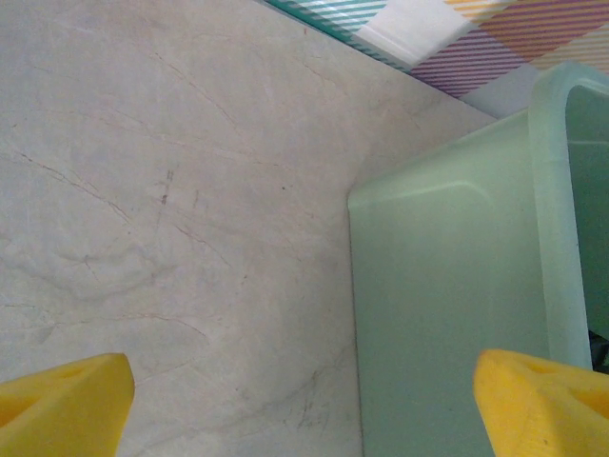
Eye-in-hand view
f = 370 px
Which sits further from the lens, the spot at column 245, row 80 or the spot at column 34, row 421?
the spot at column 245, row 80
Between the spot at column 473, row 188 and the spot at column 245, row 80, what's the distance? A rough figure will do.
approx. 0.20 m
Compute the depth of the spot at column 473, row 188 in camera coordinates. A rough figure will do.
approx. 0.23 m
What's the depth to the spot at column 56, row 153? A rough figure will do.
approx. 0.24 m
Quick one: depth of the spot at column 327, row 79? A rough figure will do.
approx. 0.36 m
Give me the depth of the spot at column 527, row 430. A rough figure will do.
approx. 0.07 m
how far is the spot at column 327, row 79 from the spot at column 439, row 153 in real life
A rough figure will do.
approx. 0.15 m
